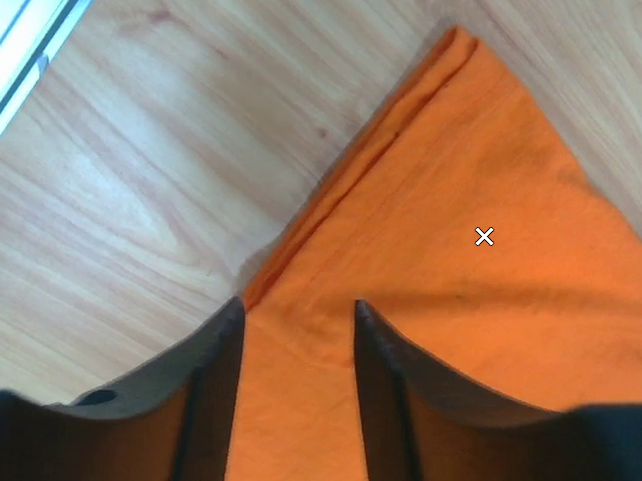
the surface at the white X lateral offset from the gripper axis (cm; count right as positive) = 7.9
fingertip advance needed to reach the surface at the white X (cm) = 5.3
